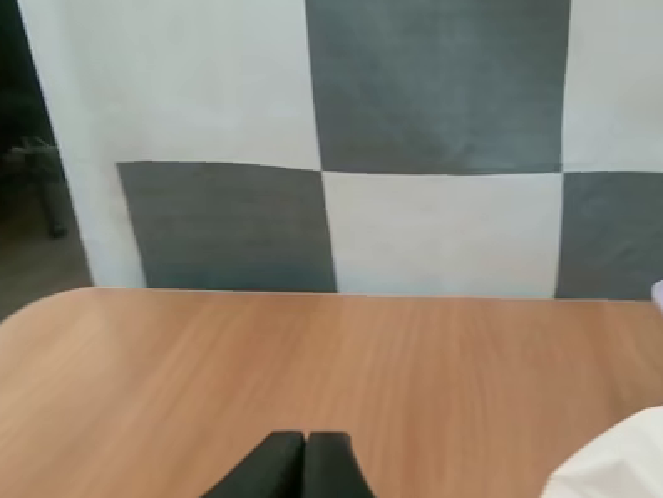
Please report the distance between the lens and the spot at <2, 178>. Round it.
3.18m.
Camera-to-spot at <558, 297> range? Round it.
0.43m.
Is the spot at <32, 275> set back farther from the camera than the spot at <335, 57>? (yes/no)
Yes.
Give me the range from the camera to the spot at <79, 386>. Round it.
0.40m.
Less than 0.48m between the lens and the spot at <662, 342>? (yes/no)
Yes.
